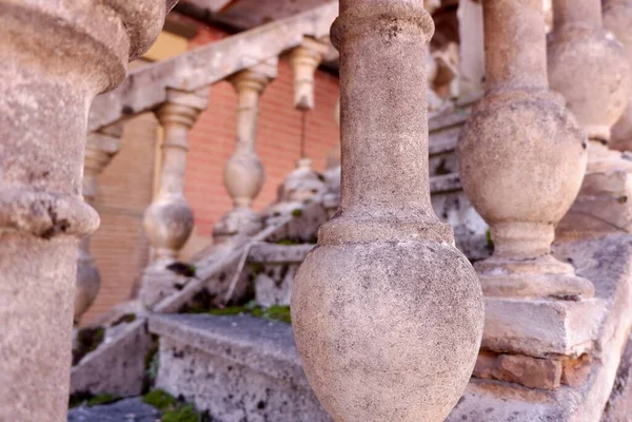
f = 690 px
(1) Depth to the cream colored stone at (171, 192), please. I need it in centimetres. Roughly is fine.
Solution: 202 centimetres
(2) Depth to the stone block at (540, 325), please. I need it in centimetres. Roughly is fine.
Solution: 122 centimetres
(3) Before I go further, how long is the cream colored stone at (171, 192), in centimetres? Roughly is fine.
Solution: 62 centimetres
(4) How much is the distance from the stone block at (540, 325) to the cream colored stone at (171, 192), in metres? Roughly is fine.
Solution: 1.18 metres
